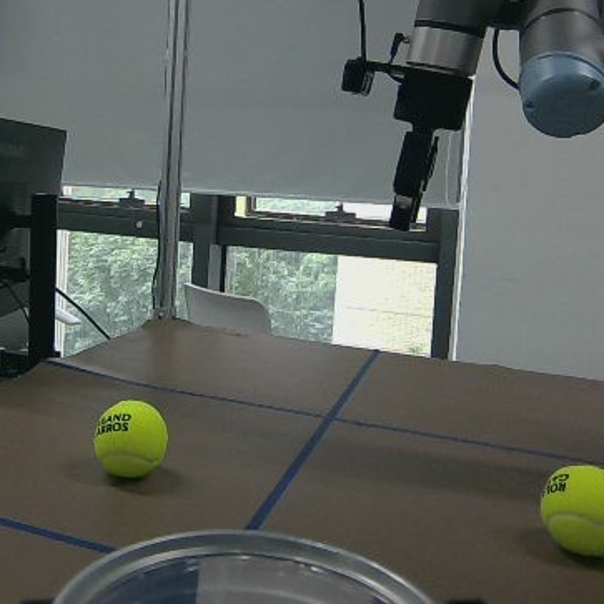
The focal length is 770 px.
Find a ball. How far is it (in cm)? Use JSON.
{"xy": [586, 508], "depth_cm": 59.0}
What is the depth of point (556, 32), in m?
0.73
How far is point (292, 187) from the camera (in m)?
2.53
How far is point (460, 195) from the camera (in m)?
2.36
